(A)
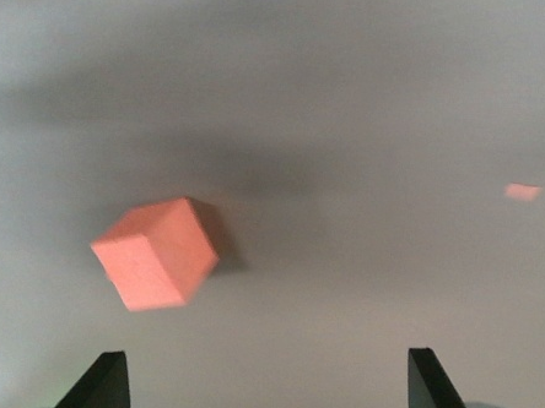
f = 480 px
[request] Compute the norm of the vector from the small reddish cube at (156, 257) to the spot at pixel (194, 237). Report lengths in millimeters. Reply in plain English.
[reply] The small reddish cube at (156, 257) and the spot at pixel (194, 237) are 49 mm apart.
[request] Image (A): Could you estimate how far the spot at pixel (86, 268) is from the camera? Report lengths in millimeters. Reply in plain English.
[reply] The range from the camera to the spot at pixel (86, 268) is 477 mm.
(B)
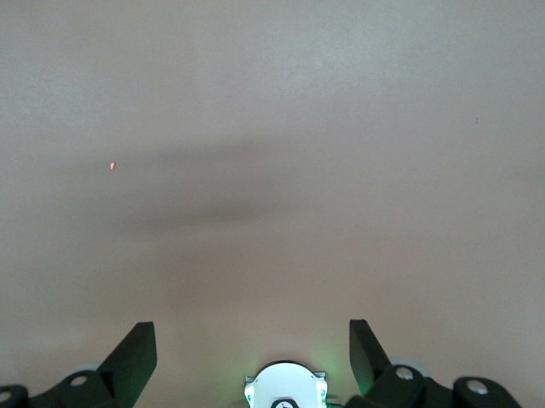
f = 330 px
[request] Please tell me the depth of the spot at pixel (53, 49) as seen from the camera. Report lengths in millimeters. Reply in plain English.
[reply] The z-distance from the camera to the spot at pixel (53, 49) is 537 mm.
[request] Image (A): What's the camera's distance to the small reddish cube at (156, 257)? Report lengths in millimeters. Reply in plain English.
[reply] Looking through the camera, the small reddish cube at (156, 257) is about 338 mm away.
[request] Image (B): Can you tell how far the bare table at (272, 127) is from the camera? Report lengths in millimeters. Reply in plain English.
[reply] The depth of the bare table at (272, 127) is 573 mm.
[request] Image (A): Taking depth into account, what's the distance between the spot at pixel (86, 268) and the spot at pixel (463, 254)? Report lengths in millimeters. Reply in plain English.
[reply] The Euclidean distance from the spot at pixel (86, 268) to the spot at pixel (463, 254) measures 349 mm.
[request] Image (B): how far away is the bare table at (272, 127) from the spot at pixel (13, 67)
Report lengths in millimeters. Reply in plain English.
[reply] The distance of the spot at pixel (13, 67) from the bare table at (272, 127) is about 443 mm.
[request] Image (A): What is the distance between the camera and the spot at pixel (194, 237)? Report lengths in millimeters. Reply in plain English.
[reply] Along the camera's viewing axis, the spot at pixel (194, 237) is 381 mm out.
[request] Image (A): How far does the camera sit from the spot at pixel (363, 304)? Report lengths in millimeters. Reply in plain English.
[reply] Looking through the camera, the spot at pixel (363, 304) is about 398 mm away.
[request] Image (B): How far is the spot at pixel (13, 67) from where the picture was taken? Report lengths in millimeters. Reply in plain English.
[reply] The spot at pixel (13, 67) has a depth from the camera of 546 mm.
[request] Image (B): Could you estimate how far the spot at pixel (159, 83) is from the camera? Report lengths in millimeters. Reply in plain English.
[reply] The spot at pixel (159, 83) has a depth from the camera of 552 mm.
